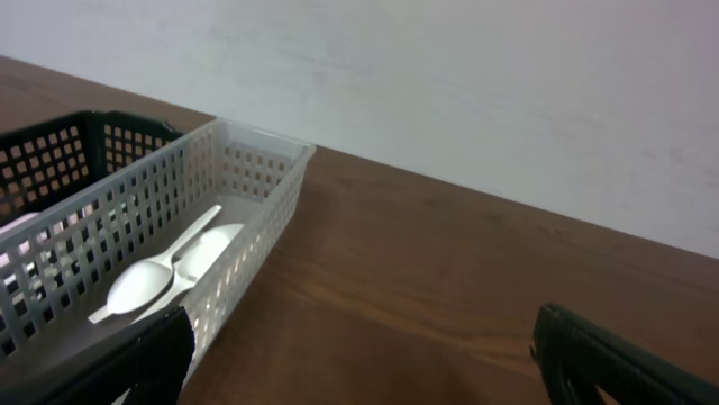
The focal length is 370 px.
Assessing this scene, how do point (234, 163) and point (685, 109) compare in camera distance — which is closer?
point (234, 163)

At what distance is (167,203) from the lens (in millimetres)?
349

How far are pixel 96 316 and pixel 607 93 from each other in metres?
0.633

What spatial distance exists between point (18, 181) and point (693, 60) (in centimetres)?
75.8

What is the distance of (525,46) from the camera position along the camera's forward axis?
49.7cm

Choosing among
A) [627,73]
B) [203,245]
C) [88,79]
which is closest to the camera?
[203,245]

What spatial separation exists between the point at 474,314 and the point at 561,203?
0.329 metres

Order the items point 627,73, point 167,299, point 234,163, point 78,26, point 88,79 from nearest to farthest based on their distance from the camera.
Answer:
point 167,299 < point 234,163 < point 627,73 < point 78,26 < point 88,79

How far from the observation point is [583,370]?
0.076m

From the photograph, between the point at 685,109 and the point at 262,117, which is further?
the point at 262,117

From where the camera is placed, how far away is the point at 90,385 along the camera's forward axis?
62mm

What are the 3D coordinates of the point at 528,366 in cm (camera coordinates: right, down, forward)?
(15.1, 14.5, 31.7)

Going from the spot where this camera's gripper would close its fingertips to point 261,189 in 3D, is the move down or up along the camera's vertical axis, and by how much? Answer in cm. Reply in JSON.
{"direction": "up", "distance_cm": 4.8}

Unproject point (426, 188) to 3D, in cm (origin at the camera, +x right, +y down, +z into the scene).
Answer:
(11.3, -2.0, 58.6)

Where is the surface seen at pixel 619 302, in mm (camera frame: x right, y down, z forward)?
(309, 119, 423)

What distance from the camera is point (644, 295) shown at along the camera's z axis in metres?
0.444

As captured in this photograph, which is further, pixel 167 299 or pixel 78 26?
pixel 78 26

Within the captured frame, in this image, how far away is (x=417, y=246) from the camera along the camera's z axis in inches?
17.36

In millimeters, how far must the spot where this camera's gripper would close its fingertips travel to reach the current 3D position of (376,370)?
215

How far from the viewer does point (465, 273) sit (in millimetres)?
413

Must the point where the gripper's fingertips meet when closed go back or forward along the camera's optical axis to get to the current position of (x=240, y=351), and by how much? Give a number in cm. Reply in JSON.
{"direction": "forward", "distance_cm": 18.2}

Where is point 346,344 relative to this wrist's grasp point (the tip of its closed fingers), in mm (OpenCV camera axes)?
(-8, 84, 206)

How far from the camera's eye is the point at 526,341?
1.122ft

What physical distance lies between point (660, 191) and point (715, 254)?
0.143 m

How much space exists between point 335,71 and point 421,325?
40.8 cm

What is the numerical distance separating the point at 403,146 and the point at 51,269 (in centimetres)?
48.2

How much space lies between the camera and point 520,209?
586 mm
